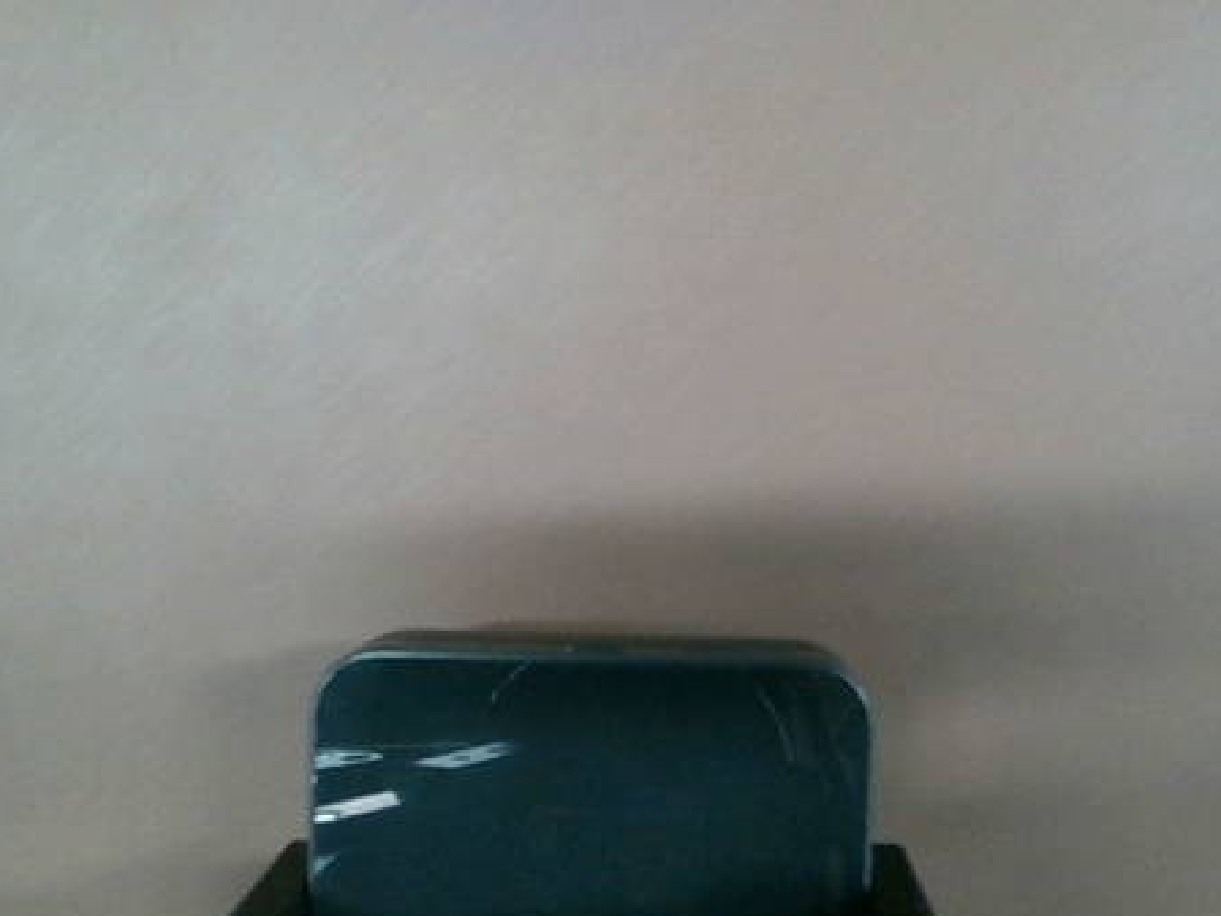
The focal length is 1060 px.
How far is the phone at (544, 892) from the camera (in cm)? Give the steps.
Physical size ≈ 7.1 cm
Edge pixels: (313, 890), (860, 895)
Apparent size = √((860 − 313)² + (895 − 890)²) = 547 px
Depth = focal length × physical size ÷ apparent size = 1060 × 7.1 ÷ 547 = 13.8 cm
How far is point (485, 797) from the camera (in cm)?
13.6
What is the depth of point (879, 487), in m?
0.18
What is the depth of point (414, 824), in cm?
13.6
